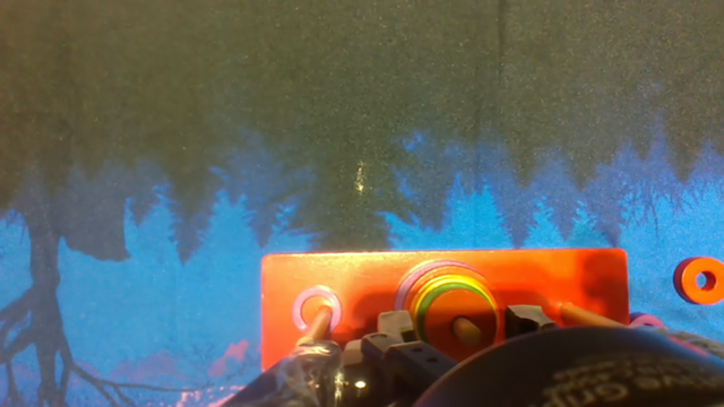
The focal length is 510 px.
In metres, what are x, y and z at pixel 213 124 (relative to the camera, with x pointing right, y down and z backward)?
(-0.080, -0.042, -0.264)

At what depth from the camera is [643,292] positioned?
26.1cm

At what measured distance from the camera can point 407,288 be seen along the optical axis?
24.3cm

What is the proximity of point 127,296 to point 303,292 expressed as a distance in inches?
3.54

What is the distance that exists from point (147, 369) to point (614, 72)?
0.925ft

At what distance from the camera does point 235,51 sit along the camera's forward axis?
0.872ft

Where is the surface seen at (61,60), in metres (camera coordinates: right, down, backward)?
(-0.159, -0.075, -0.265)

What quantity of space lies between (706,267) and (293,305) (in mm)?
206

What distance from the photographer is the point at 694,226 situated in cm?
26.3

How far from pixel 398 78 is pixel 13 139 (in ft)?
0.66

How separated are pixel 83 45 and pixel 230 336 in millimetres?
167

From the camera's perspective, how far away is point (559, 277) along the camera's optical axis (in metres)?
0.25

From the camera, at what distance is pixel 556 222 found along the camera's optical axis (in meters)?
0.26

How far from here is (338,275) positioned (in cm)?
25.3

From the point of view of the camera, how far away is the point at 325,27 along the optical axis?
26.7cm

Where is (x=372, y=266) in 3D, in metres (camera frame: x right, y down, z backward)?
(0.002, 0.030, -0.254)

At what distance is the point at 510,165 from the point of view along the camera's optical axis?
0.868 ft

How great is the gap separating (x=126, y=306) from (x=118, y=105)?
0.10 m
